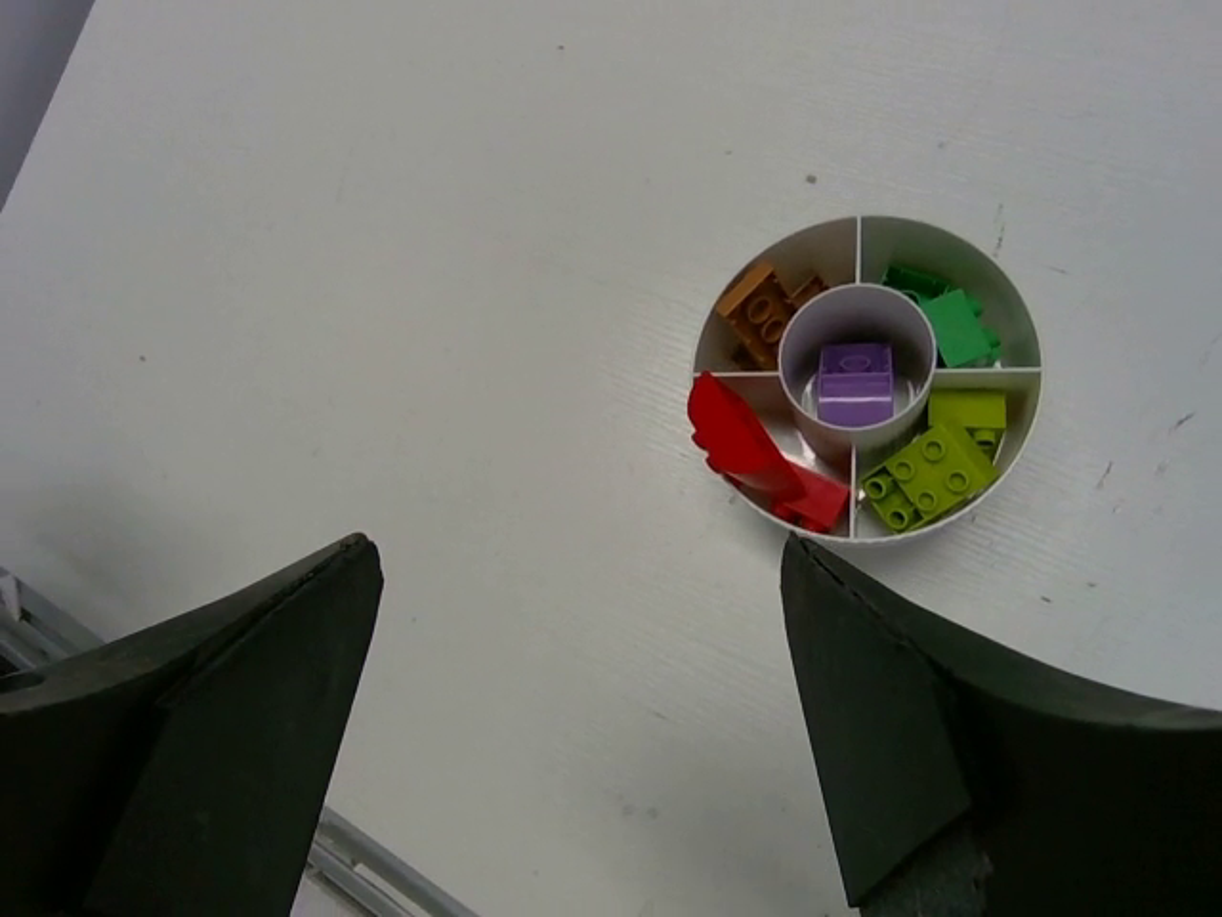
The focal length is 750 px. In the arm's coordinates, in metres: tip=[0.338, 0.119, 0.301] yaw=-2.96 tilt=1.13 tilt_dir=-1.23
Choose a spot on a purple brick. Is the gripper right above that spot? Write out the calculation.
Purple brick: at (854, 383)
Going straight down, the gripper lands at: (766, 603)
Error right in the image ~ 0.054 m
Error up in the image ~ 0.092 m
Image right, in the arm's axes = (cos(yaw), sin(yaw)) = (cos(-2.96), sin(-2.96)) = (-0.984, -0.181)
Image up, in the arm's axes = (-sin(yaw), cos(yaw)) = (0.181, -0.984)
Move = error right * image right + error up * image up = 0.054 * (-0.984, -0.181) + 0.092 * (0.181, -0.984) = (-0.036, -0.100) m
Target = tip + move = (0.338, 0.119) + (-0.036, -0.100) = (0.302, 0.019) m
Length of the move = sqrt((-0.036)**2 + (-0.100)**2) = 0.106 m
Lined up (within 0.02 m)? 0.106 >= 0.02, so no
